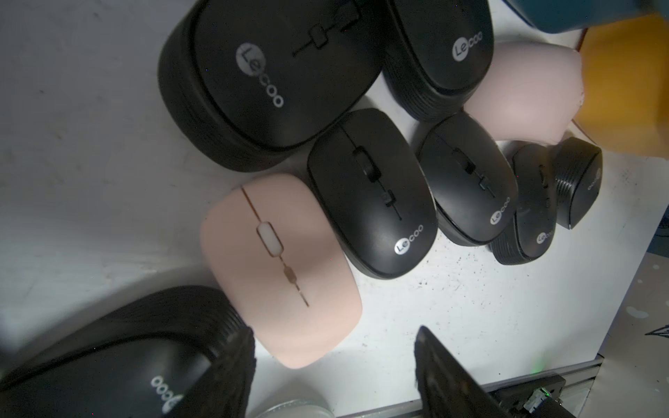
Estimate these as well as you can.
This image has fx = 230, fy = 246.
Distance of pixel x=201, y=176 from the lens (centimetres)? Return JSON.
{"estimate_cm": 10.6}
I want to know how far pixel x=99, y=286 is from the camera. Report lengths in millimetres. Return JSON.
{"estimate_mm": 100}
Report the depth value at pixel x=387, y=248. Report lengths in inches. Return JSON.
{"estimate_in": 4.9}
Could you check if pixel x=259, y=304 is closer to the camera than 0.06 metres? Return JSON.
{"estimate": false}
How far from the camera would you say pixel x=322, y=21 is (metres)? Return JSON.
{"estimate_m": 0.088}
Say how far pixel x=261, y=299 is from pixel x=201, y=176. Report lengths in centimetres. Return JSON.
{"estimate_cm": 5.9}
